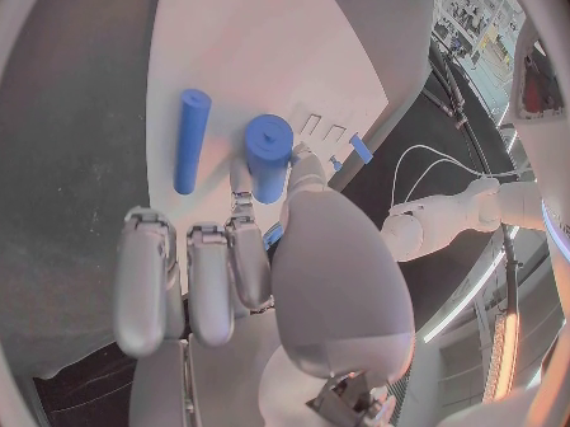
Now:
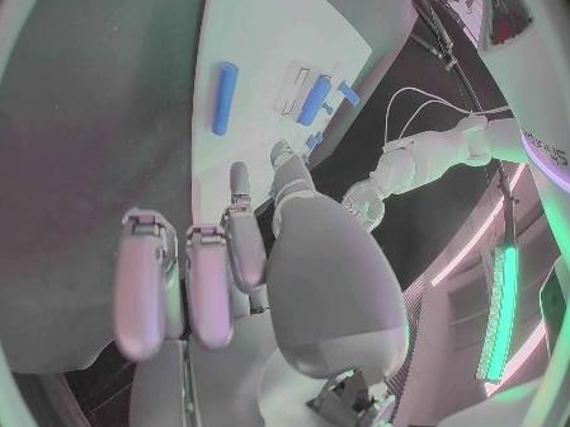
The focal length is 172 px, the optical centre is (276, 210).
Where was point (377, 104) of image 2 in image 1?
[385, 162]
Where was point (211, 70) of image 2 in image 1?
[170, 102]
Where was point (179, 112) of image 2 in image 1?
[125, 156]
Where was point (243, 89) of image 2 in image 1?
[224, 133]
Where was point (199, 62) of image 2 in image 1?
[149, 86]
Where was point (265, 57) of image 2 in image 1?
[261, 91]
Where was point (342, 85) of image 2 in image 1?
[353, 138]
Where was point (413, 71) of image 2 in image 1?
[422, 128]
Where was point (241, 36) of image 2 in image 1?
[222, 51]
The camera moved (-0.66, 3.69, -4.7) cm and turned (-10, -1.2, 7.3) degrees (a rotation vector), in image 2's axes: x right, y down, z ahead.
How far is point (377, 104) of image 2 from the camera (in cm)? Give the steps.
In image 1: (385, 162)
Lens distortion: too large to triangulate
Depth by eye ≈ 66.9 cm
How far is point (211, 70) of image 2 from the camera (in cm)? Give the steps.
In image 1: (170, 102)
Lens distortion: too large to triangulate
Depth by eye ≈ 10.7 cm
